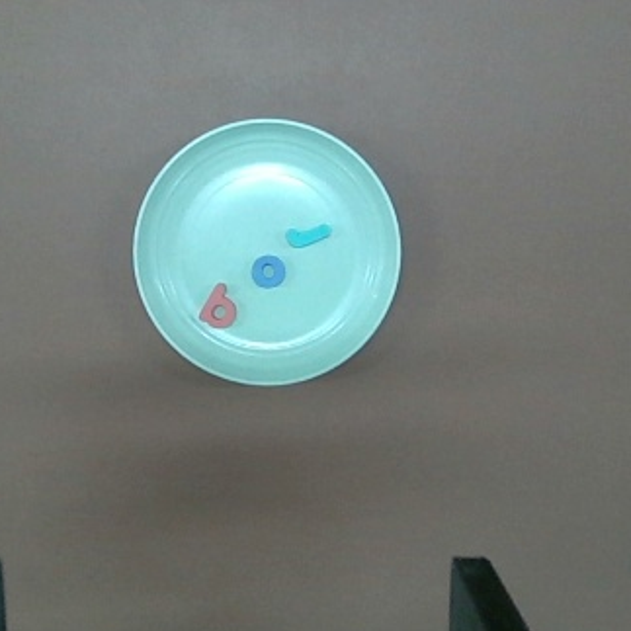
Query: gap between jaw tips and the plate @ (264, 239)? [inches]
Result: roughly 16.8 inches
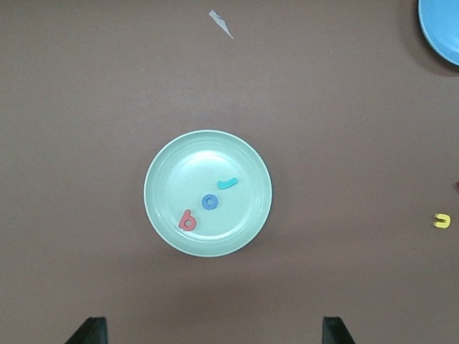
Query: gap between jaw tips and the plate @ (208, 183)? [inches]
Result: roughly 16.8 inches
